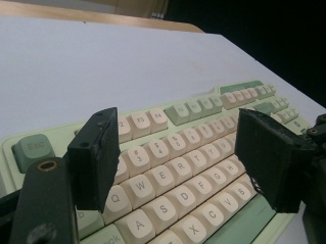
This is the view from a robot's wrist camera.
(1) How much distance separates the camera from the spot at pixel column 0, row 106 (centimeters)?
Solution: 17.9 centimeters.
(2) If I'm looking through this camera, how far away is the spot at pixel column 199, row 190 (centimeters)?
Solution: 15.4 centimeters.
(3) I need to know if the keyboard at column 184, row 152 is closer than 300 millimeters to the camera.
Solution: Yes.
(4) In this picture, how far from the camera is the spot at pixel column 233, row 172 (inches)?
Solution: 7.1 inches.
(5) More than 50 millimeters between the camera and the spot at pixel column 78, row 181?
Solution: Yes.
